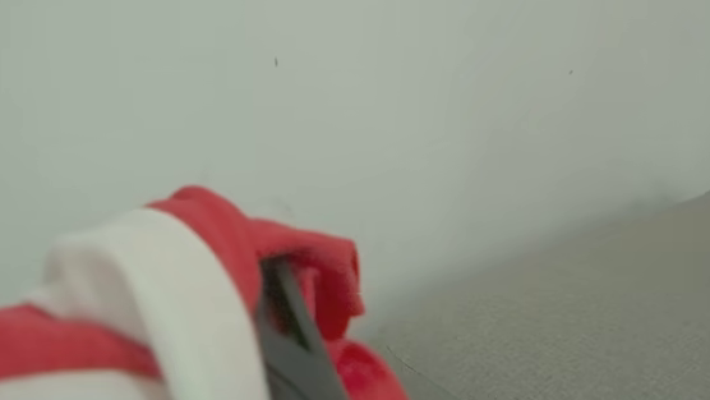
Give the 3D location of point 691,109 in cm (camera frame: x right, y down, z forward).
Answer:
(65.4, -17.9, 138.9)

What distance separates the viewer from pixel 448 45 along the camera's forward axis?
820mm

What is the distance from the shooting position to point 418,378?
0.636m

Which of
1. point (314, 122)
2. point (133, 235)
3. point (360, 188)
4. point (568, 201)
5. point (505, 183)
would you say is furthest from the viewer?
point (568, 201)

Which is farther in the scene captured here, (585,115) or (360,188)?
(585,115)

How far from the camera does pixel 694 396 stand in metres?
0.595

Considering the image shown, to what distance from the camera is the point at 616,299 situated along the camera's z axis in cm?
74.0

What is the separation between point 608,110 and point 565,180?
0.143m

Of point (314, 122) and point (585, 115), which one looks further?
point (585, 115)

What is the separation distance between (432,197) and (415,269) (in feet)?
0.346

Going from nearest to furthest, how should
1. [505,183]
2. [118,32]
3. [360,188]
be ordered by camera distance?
[118,32]
[360,188]
[505,183]

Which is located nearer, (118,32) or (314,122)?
(118,32)

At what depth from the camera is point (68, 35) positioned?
0.479 meters

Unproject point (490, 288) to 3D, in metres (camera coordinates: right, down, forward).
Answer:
(0.152, 0.102, 0.763)

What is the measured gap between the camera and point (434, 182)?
0.882 metres

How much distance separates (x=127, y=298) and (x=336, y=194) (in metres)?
0.690

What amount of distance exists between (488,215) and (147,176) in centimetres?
58.3

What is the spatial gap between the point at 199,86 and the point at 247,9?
0.287 feet

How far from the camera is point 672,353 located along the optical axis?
651 millimetres

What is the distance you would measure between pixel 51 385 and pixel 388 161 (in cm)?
75.4

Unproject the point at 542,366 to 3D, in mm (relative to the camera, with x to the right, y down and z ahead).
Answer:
(170, 155, 626)

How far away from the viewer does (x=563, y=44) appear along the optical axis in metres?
0.995

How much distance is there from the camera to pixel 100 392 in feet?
0.197
